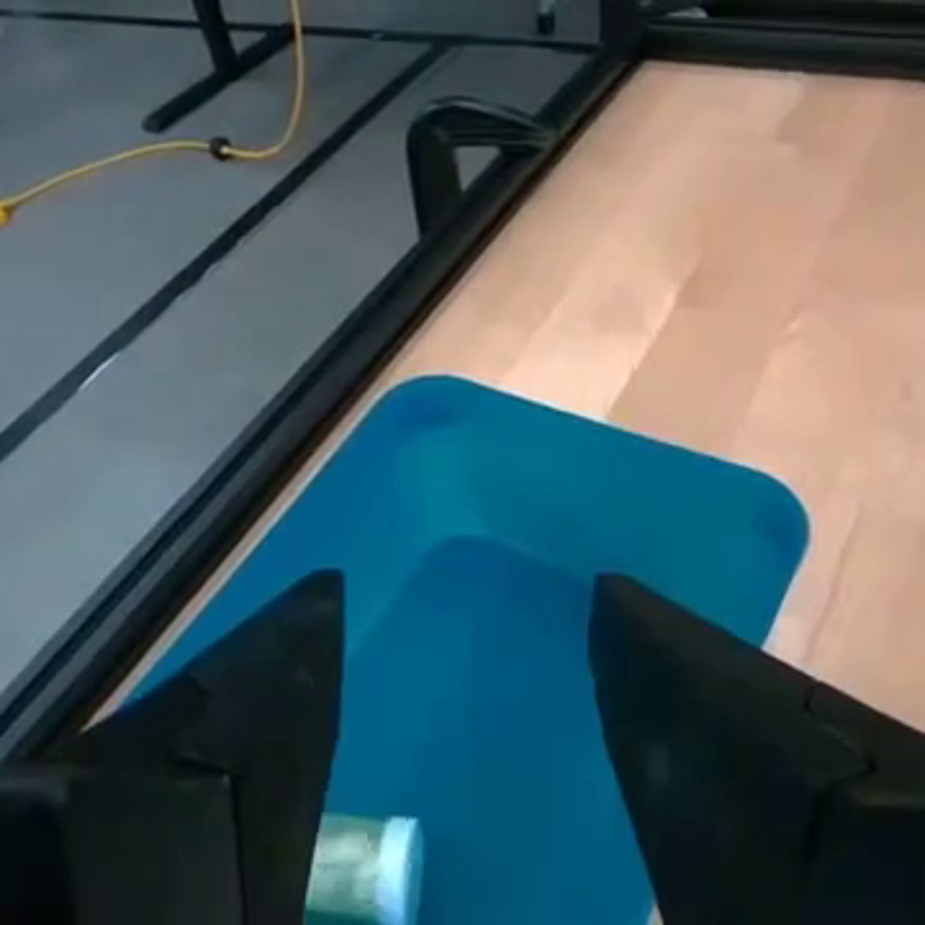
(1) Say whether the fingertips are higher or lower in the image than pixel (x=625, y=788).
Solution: higher
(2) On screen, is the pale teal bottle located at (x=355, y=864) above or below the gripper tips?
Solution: below
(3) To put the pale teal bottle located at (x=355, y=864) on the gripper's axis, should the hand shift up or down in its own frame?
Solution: down
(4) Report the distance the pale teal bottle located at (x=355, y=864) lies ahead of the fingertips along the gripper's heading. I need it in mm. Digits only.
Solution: 67
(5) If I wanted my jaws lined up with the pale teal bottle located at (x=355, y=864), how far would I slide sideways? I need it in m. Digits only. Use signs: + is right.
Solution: -0.020
